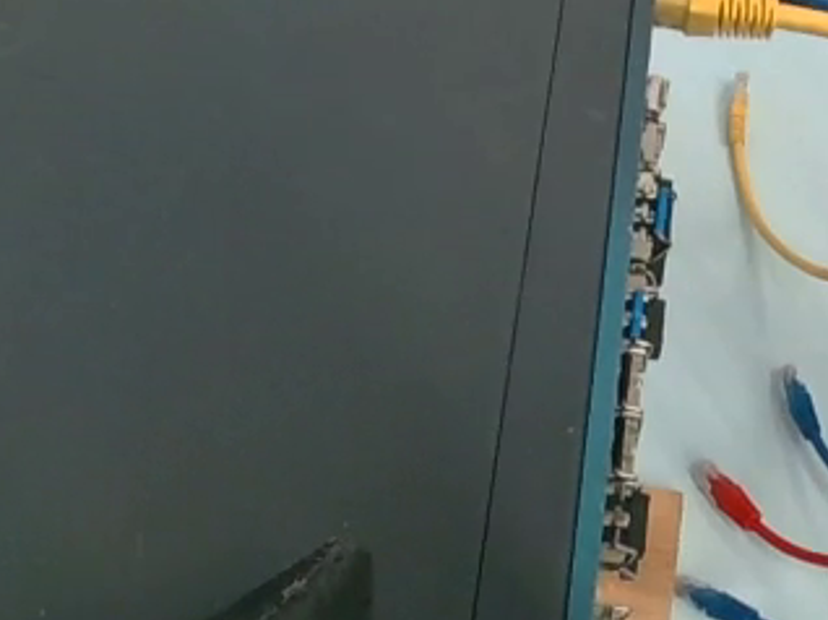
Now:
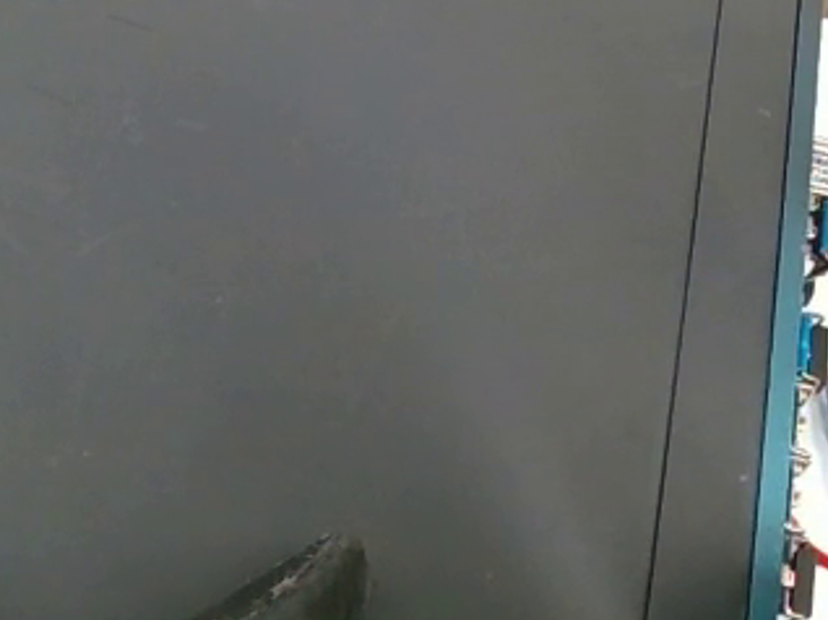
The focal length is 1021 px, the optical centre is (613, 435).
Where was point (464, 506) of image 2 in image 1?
[326, 469]
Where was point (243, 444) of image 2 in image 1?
[136, 427]
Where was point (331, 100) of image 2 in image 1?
[213, 133]
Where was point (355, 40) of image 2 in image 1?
[234, 81]
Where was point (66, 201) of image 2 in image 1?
out of view
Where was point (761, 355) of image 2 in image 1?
[591, 326]
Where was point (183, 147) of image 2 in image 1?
[86, 182]
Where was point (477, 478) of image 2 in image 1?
[337, 444]
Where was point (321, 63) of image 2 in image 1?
[204, 103]
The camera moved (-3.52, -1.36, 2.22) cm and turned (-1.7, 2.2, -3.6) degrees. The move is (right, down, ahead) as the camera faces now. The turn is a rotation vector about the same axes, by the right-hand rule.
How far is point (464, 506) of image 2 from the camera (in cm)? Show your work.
Match in image 1: (326, 469)
Lens distortion: small
Corrected for the turn = (326, 469) rotated by (1.7, -2.2, 3.6) degrees = (283, 419)
Parallax in x = 283 - 464 = -181 px
Pixels from centre = 283 - 613 = -330 px
Depth = (focal length · move right - pixels from centre · move ahead) / parallax = (1021 · (-3.52) - (-330) · 2.22) / (-181) = (-3593.92 - (-732.6)) / (-181) = -2861.32 / (-181) = 15.8 cm
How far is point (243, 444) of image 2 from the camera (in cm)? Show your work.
Match in image 1: (136, 427)
Lens distortion: small
Corrected for the turn = (136, 427) rotated by (1.7, -2.2, 3.6) degrees = (89, 364)
Parallax in x = 89 - 243 = -154 px
Pixels from centre = 89 - 613 = -524 px
Depth = (focal length · move right - pixels from centre · move ahead) / parallax = (1021 · (-3.52) - (-524) · 2.22) / (-154) = (-3593.92 - (-1163.28)) / (-154) = -2430.64 / (-154) = 15.8 cm
